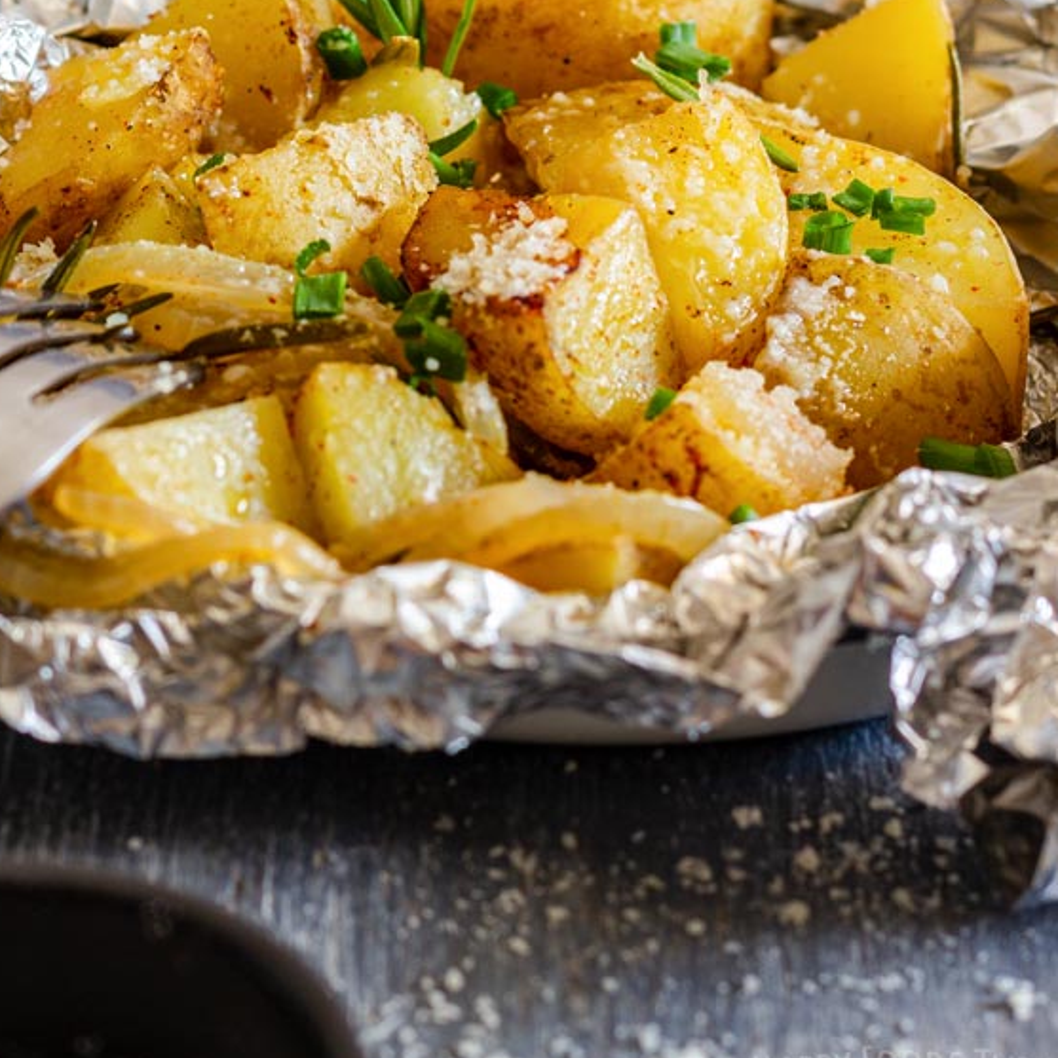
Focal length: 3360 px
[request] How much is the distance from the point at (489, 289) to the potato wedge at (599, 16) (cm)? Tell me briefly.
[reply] 7.2 cm or so.
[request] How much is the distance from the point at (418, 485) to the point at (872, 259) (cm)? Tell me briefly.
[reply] 7.4 cm or so.
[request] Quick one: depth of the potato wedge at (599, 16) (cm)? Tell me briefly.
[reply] About 47.4 cm.
